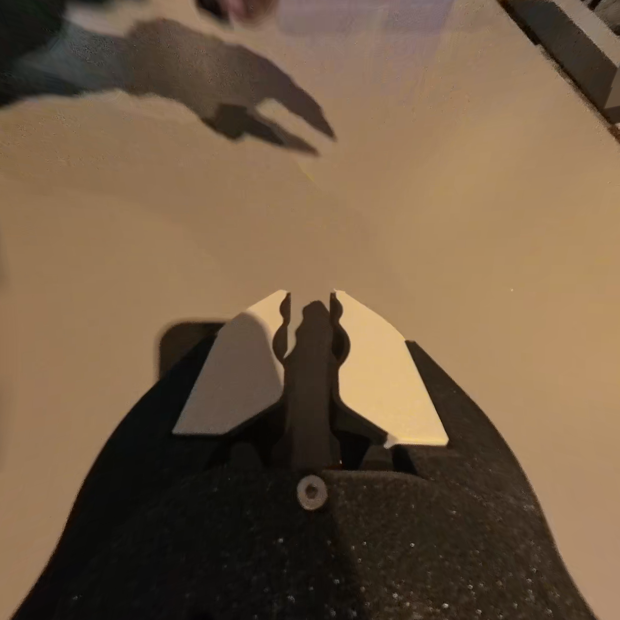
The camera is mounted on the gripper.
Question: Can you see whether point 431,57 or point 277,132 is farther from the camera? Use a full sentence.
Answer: Between point 277,132 and point 431,57, the one that lies farther from the camera is point 431,57.

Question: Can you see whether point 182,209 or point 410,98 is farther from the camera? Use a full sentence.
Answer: Between point 410,98 and point 182,209, the one that lies farther from the camera is point 410,98.

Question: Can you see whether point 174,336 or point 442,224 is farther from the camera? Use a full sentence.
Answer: Between point 442,224 and point 174,336, the one that lies farther from the camera is point 442,224.

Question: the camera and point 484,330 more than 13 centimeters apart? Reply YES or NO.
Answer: YES

